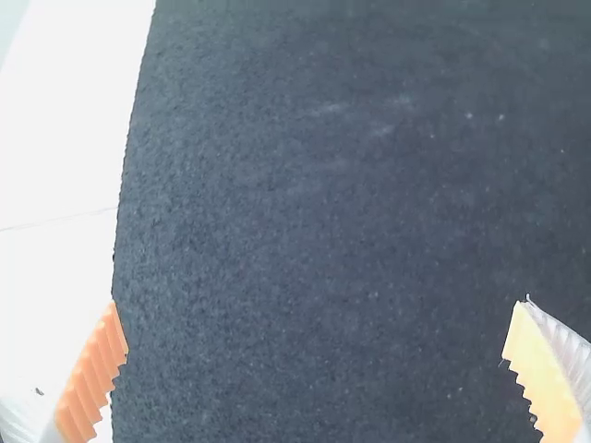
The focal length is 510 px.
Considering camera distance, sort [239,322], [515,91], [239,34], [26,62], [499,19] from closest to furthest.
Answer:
1. [239,322]
2. [515,91]
3. [499,19]
4. [239,34]
5. [26,62]

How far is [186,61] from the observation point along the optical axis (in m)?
0.44

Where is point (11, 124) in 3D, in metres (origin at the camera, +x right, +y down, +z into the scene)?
(-0.362, -0.126, 0.482)

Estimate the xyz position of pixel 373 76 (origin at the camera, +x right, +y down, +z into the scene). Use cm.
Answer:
(4.5, -12.6, 39.8)

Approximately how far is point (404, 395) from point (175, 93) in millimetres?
315

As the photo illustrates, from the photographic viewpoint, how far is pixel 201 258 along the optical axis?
36.2 centimetres

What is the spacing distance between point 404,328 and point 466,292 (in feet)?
0.16

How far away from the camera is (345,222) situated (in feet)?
1.17

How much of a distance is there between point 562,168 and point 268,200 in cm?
22.5

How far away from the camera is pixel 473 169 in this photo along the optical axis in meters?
0.35

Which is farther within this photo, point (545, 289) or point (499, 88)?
point (499, 88)

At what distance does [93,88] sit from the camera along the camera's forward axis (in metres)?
0.47

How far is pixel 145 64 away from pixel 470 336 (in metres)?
0.38

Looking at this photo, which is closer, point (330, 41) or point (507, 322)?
point (507, 322)

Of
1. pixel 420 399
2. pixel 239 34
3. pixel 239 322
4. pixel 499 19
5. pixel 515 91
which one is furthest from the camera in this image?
pixel 239 34

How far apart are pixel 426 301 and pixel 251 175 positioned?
6.25 inches

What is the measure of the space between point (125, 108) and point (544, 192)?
0.38 meters

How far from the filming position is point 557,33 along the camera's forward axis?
390 millimetres

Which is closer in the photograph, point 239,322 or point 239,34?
point 239,322

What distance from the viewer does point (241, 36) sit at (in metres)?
0.44

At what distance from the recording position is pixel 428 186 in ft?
1.17

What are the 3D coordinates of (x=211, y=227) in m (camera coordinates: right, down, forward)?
(-0.079, -0.002, 0.370)

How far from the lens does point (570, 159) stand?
1.131ft
